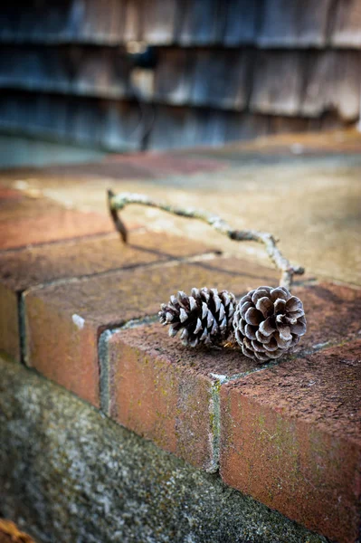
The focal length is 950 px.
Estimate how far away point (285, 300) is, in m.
0.614
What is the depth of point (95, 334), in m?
0.687
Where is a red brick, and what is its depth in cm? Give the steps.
Position in the image: (113, 310)
Edges: (28, 348), (269, 269)
Apparent size = sqrt((269 - 28)**2 + (348 - 269)**2) = 254 px
Actual size ~ 19.7 cm
Distance from the camera = focal length * actual size / apparent size = 950 * 19.7 / 254 = 73.7 cm
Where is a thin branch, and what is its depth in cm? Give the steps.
Position in the image: (211, 221)
Edges: (108, 195), (303, 268)
Apparent size = sqrt((303 - 108)**2 + (268 - 195)**2) = 208 px
Actual size ~ 16.6 cm
Distance from the camera = focal length * actual size / apparent size = 950 * 16.6 / 208 = 75.8 cm
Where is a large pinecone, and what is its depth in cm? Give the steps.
Position in the image: (269, 322)
Edges: (245, 355), (289, 292)
Apparent size = sqrt((289 - 245)**2 + (355 - 292)**2) = 77 px
Actual size ~ 4.9 cm
Distance from the camera = focal length * actual size / apparent size = 950 * 4.9 / 77 = 60.5 cm
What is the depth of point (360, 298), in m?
0.748
